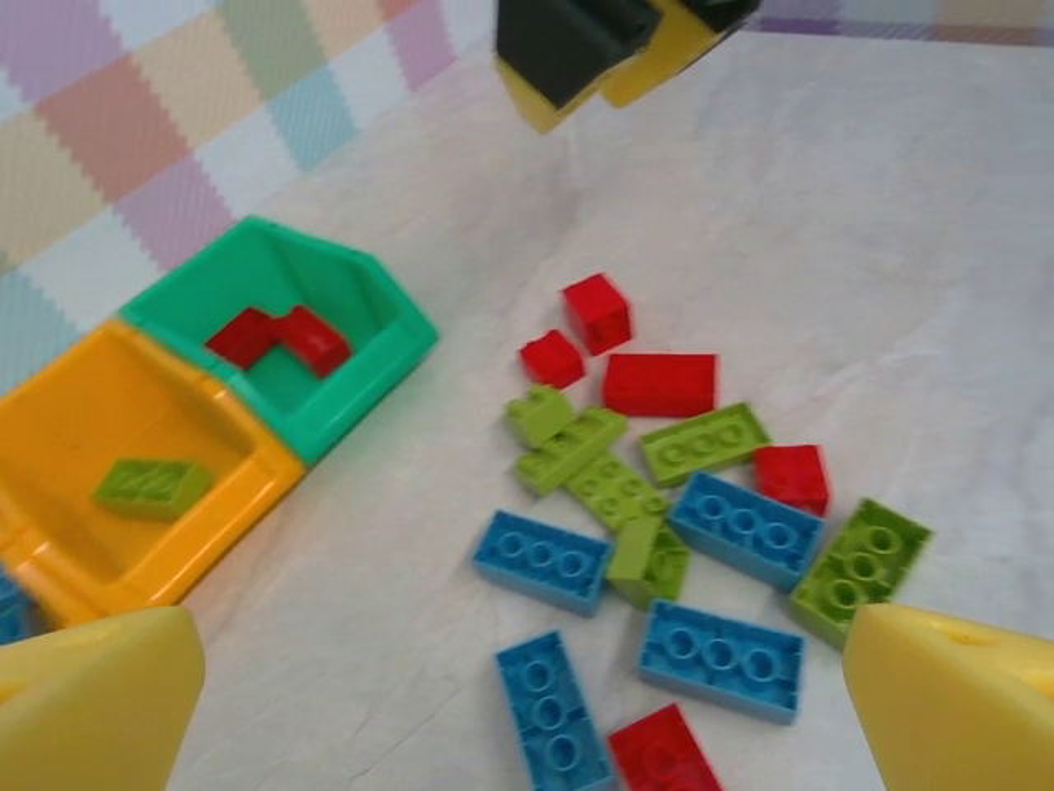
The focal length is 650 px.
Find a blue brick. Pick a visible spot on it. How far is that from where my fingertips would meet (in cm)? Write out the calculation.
Where the fingertips would meet: pixel (523, 642), depth ≈ 9.3 cm
Blue brick: pixel (730, 663), depth ≈ 26.4 cm
Forward = object depth - fingertip depth = 26.4 - 9.3 = 17.1 cm
Right of the fingertips ≈ 8.7 cm
Down from the fingertips ≈ 7.4 cm
Total distance = sqrt(forward^2 + right^2 + down^2) = sqrt(17.1^2 + 8.7^2 + 7.4^2) = 20.6 cm
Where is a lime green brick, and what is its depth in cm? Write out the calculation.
Location: (715, 440)
Opposite edges: (647, 464), (759, 425)
Size in pixels = sqrt((759 - 647)^2 + (464 - 425)^2) = 119 px
Actual size ≈ 6.5 cm
Distance from the camera = focal length * actual size / size in pixels = 650 * 6.5 / 119 = 35.5 cm
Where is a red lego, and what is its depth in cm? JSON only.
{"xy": [656, 750], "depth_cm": 25.0}
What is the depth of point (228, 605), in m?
0.36
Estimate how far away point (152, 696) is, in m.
0.08
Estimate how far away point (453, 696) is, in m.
0.30
